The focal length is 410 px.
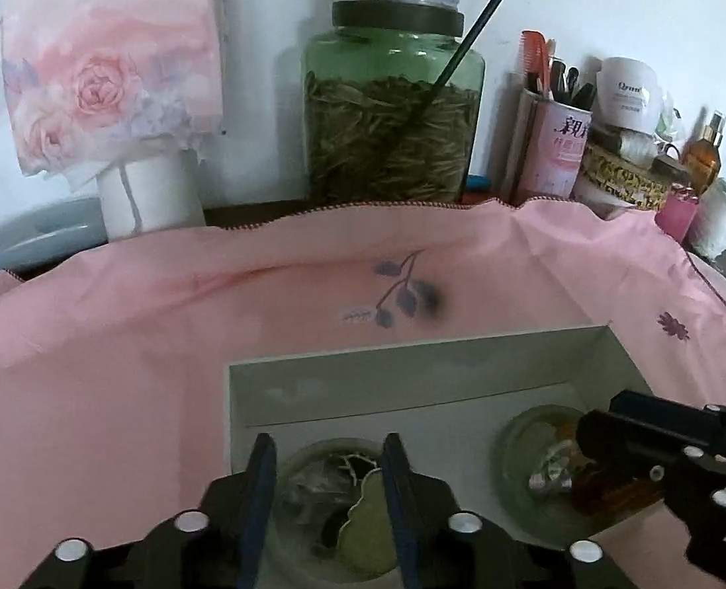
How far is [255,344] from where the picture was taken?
0.21 metres

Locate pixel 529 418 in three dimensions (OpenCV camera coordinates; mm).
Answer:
(81, 57, 176)

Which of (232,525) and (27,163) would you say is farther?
(27,163)

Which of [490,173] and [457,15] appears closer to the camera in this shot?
[457,15]

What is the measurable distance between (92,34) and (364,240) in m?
0.20

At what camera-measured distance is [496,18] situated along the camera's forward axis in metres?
0.28

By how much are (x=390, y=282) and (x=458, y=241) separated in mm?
64

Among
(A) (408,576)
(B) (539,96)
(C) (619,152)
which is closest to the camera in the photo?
(A) (408,576)

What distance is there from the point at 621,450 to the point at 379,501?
9.1 centimetres

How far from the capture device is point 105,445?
0.15 m

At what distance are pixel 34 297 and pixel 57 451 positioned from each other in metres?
0.10

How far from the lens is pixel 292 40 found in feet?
0.86

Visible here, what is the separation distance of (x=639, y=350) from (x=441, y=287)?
0.494ft

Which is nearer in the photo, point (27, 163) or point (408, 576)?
point (408, 576)

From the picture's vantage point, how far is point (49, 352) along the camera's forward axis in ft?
0.62

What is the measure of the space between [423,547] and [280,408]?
0.351 ft

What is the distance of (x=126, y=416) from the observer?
0.543 feet

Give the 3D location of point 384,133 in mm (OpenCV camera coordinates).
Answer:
(15, -100, 238)

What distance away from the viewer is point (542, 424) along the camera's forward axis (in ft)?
0.57

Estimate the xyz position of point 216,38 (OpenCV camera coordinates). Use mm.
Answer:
(-70, -134, 170)

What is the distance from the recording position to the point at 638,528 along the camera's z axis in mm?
141

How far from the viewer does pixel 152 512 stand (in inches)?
5.24

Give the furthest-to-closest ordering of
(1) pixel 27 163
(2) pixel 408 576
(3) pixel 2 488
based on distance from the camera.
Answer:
(1) pixel 27 163 → (3) pixel 2 488 → (2) pixel 408 576
